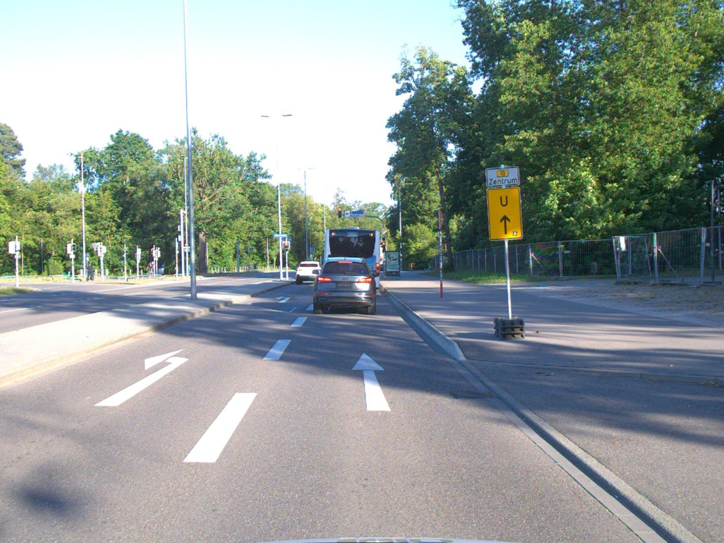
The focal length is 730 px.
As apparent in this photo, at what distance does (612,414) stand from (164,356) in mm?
7097

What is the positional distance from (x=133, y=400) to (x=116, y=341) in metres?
5.37

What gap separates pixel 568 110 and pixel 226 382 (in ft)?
134

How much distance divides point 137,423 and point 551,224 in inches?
1472

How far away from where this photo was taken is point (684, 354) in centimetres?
1026

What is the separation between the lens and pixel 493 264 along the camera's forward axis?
5487 cm

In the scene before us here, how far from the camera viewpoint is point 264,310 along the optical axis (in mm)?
22663

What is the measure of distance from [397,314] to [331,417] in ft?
47.9

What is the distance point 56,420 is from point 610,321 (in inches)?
451

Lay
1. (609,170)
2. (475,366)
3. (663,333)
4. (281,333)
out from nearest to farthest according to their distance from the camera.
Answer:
(475,366)
(663,333)
(281,333)
(609,170)

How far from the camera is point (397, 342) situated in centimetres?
1417

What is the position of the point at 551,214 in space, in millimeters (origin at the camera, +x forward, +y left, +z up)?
(42303, -10944, 3127)

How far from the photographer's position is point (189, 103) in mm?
26091

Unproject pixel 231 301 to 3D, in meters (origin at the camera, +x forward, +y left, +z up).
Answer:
(26.09, 4.67, -1.01)

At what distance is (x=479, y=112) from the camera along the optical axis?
2136 inches

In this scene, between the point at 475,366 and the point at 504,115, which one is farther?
the point at 504,115

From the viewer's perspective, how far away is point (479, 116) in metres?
54.5

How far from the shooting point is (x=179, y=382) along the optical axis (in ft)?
30.8

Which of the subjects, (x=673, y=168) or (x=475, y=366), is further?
(x=673, y=168)

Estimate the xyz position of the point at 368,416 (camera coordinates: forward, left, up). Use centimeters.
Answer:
(741, -7, -140)

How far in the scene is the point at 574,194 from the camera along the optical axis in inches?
1650

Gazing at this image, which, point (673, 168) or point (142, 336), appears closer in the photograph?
point (142, 336)

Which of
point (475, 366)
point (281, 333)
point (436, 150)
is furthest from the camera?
point (436, 150)
